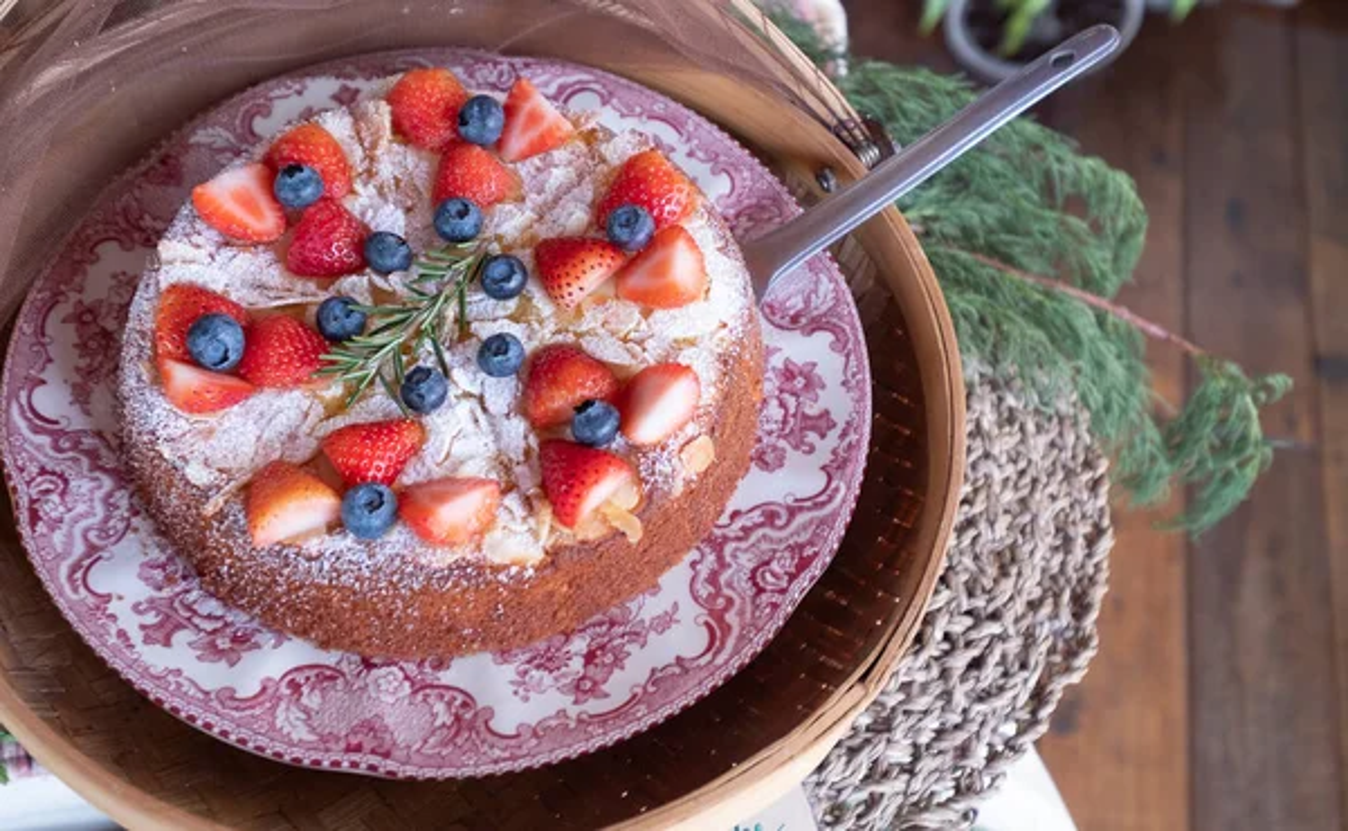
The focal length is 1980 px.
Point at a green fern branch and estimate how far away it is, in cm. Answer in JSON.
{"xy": [1061, 290], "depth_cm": 85.5}
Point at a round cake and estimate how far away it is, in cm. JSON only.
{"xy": [439, 373], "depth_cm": 62.2}
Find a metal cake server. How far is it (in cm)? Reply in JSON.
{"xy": [922, 160], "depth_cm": 69.9}
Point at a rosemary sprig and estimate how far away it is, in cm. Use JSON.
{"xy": [407, 324], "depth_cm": 62.9}
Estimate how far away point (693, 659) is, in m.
0.649
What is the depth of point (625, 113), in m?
0.740
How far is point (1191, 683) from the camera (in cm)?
102.0
